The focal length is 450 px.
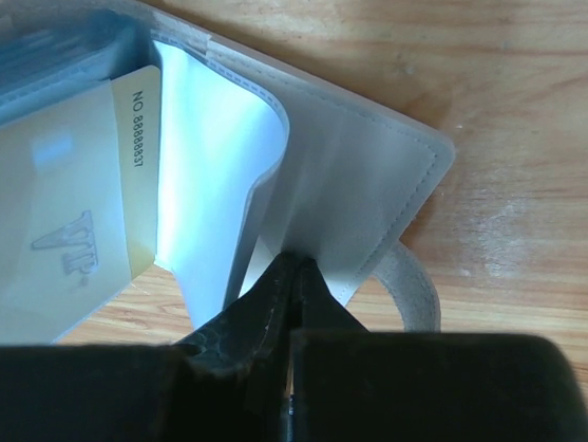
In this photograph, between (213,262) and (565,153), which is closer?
(565,153)

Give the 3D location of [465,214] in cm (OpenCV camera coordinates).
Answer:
(4.5, -0.2, 11.8)

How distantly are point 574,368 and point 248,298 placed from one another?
12.7cm

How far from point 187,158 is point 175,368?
0.09m

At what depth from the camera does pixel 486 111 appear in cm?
9.4

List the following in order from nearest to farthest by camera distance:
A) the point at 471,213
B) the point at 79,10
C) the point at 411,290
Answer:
1. the point at 79,10
2. the point at 471,213
3. the point at 411,290

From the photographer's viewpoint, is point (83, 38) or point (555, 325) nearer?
point (83, 38)

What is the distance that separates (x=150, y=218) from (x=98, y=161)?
0.113 ft

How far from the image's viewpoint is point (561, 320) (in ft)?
0.46

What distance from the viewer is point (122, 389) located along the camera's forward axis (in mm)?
32

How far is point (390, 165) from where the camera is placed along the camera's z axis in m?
0.11

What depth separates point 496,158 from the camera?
0.10m

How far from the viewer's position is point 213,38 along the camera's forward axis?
0.10m

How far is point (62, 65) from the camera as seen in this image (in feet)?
0.30

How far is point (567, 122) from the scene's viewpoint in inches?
3.58

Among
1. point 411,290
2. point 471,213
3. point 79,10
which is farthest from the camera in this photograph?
point 411,290

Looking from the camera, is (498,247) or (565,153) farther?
(498,247)

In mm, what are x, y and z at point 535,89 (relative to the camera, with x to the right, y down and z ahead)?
(49, -26, 88)

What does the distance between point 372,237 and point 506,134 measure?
0.04 m

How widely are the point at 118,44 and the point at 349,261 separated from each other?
0.269ft

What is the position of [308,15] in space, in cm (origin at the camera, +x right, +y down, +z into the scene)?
(0.3, -4.1, 9.0)

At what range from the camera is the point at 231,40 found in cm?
9.8
